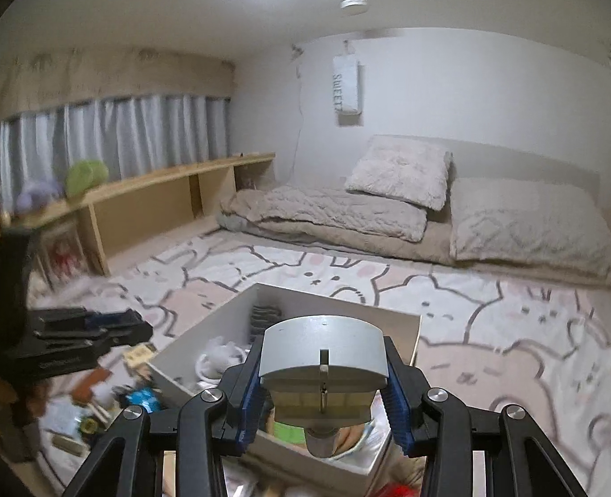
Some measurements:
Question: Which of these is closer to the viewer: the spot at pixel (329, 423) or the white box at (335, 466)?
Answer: spot at pixel (329, 423)

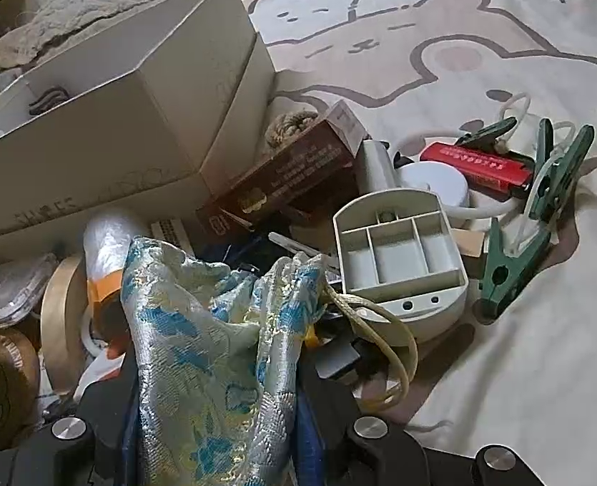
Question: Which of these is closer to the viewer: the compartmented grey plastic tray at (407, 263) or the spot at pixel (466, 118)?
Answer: compartmented grey plastic tray at (407, 263)

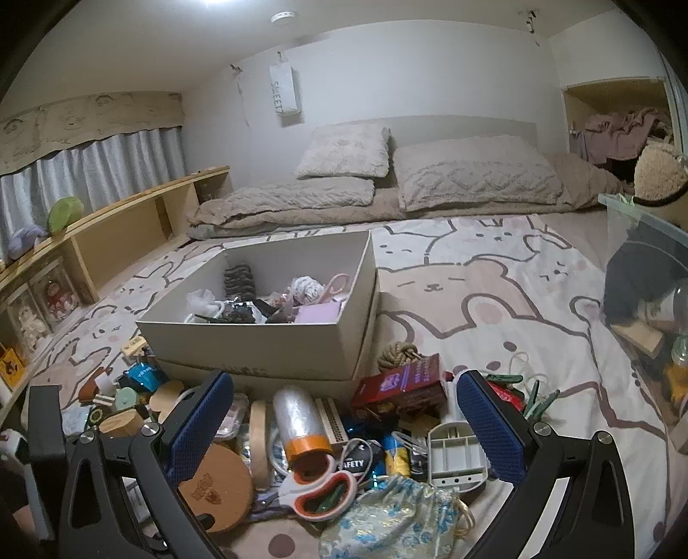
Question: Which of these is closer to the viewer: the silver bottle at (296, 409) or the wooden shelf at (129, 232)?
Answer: silver bottle

